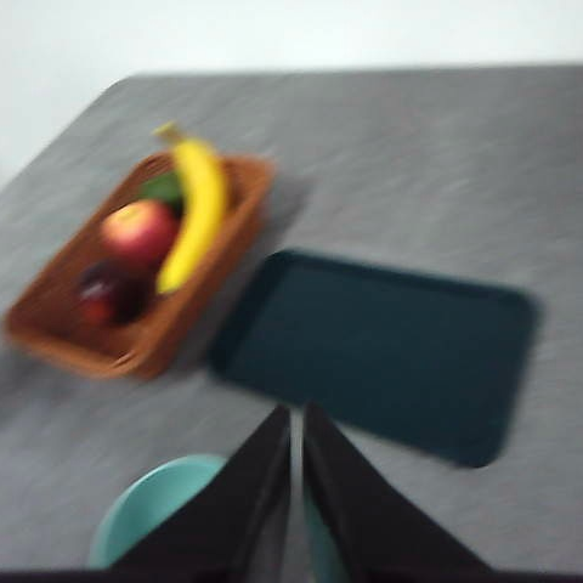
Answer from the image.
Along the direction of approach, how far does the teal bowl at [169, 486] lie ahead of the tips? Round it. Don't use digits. twenty-two centimetres
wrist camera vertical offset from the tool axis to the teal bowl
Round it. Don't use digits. down twenty-one centimetres
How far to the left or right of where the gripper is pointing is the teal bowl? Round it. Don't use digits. left nine centimetres
